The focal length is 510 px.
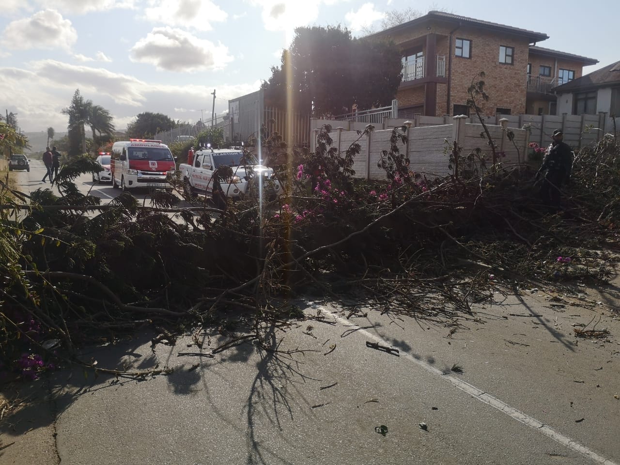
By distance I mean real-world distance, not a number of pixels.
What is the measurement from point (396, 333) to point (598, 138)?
16.5 m

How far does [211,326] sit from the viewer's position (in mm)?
5738

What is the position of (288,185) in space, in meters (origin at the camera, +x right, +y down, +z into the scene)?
(-0.38, -0.81, 8.96)

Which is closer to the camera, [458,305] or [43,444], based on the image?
[43,444]

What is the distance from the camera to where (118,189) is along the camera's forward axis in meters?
25.8

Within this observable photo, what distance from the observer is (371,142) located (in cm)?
1731

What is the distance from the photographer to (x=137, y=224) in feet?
20.0

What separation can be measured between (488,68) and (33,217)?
34.0 meters

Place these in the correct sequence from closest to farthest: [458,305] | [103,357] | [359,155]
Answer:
1. [103,357]
2. [458,305]
3. [359,155]

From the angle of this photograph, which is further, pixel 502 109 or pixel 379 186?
pixel 502 109

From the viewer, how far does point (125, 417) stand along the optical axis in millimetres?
3729

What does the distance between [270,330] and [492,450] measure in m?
2.82

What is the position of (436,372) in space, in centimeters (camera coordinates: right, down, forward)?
(111, 123, 451)

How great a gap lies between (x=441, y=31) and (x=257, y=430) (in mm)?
32978

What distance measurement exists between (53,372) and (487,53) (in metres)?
35.2

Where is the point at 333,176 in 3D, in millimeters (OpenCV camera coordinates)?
(429, -1010, 9195)

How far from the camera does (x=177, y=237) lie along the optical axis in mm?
6328

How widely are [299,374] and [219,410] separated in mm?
879

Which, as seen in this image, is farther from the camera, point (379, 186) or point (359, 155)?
point (359, 155)

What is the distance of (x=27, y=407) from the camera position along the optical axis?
3916 mm

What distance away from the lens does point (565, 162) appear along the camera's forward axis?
35.6 ft

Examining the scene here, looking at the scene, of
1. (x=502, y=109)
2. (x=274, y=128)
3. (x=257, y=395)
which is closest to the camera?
(x=257, y=395)

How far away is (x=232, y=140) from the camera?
3225 cm
